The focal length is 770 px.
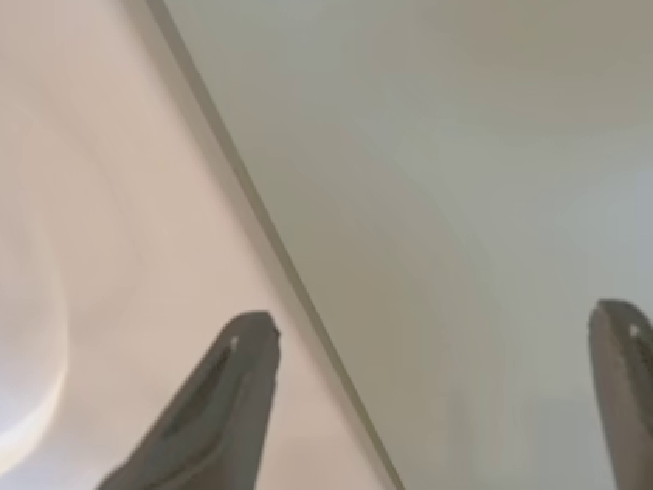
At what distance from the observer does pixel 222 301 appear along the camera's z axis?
305 mm

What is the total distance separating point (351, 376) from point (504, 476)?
0.095 meters

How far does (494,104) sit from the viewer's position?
0.726 ft

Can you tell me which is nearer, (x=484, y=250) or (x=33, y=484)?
(x=484, y=250)

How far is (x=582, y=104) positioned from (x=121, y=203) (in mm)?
164

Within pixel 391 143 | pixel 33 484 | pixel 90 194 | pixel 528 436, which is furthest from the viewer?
pixel 33 484

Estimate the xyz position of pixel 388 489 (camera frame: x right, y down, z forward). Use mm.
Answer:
(32, 123, 378)

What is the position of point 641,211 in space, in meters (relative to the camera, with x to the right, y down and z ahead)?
(0.103, -0.010, 0.234)

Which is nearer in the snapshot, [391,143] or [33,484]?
[391,143]

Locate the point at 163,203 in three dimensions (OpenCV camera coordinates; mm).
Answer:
(-56, -14, 277)

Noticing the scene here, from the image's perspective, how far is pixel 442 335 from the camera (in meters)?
0.293

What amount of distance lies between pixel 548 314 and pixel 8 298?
238 millimetres

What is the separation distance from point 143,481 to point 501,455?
0.935ft

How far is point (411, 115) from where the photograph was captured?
0.230m

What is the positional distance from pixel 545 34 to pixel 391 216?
0.083 m

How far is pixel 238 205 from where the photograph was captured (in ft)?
0.889

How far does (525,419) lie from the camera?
0.317 m

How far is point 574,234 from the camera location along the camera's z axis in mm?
247

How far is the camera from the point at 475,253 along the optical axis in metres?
0.261

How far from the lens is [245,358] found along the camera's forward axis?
95 millimetres

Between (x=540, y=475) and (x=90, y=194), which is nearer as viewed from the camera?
(x=90, y=194)

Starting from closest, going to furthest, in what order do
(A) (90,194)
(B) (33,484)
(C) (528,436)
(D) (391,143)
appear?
1. (D) (391,143)
2. (A) (90,194)
3. (C) (528,436)
4. (B) (33,484)

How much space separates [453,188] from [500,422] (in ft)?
0.420
